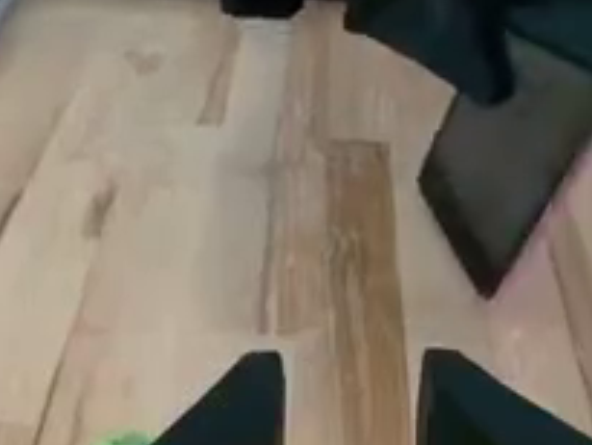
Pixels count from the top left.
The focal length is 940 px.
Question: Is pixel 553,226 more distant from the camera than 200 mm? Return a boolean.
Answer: true

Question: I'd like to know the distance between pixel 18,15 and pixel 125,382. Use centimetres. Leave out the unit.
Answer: 34.6

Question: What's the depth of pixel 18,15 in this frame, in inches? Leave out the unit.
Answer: 24.0

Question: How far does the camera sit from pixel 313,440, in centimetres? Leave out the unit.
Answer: 33.2

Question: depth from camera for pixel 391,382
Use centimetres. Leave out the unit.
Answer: 35.7

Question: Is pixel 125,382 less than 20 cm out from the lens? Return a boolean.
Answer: false

